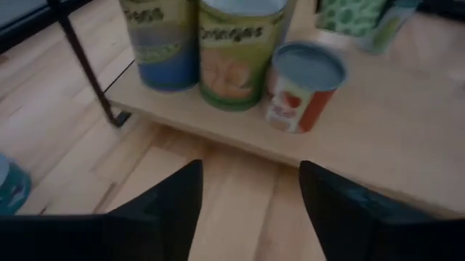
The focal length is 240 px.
- the printed label seen at column 219, row 35 alignment move from the gripper's centerline: left by 22 millimetres, up by 64 millimetres
- sensor-to-printed label seen at column 219, row 35 distance: 174 millimetres
- left or right from the fingertips to the shelf board seen at column 385, row 137: right
- the can seen at column 307, row 75 up/down offset (gripper frame): up by 32 millimetres
